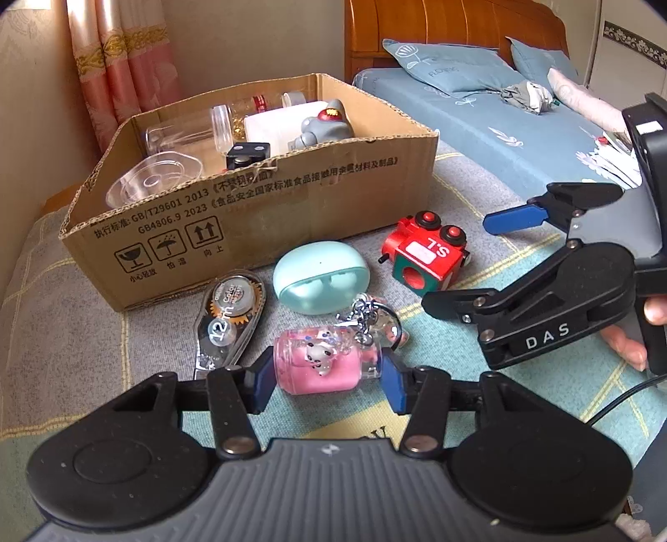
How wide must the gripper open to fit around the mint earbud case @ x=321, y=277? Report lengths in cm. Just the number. 5.6
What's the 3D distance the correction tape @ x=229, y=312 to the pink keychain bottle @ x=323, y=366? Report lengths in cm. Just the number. 6.8
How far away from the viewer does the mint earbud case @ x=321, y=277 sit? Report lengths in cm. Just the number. 16.9
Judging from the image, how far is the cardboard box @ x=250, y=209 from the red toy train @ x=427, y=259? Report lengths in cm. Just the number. 10.2
